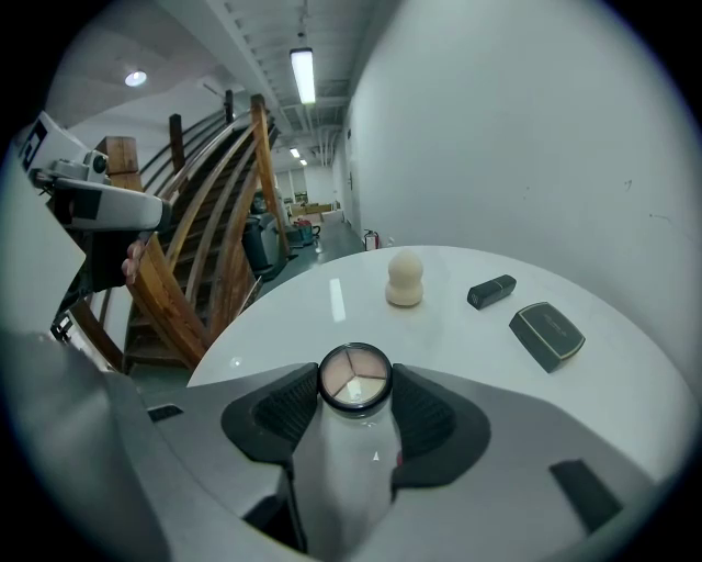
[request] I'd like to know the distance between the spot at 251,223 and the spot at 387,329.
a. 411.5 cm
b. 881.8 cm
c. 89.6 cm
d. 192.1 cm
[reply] d.
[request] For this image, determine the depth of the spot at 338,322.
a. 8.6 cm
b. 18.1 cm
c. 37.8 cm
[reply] b.
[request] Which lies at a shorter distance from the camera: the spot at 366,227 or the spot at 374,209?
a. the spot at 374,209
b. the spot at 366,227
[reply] a.
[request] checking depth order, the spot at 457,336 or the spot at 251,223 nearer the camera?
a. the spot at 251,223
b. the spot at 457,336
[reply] b.
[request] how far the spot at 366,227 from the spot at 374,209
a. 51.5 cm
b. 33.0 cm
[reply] a.
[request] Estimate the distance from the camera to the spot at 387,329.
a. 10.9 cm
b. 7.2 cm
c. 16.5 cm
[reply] c.
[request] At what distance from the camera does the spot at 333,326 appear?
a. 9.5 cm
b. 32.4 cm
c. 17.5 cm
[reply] c.
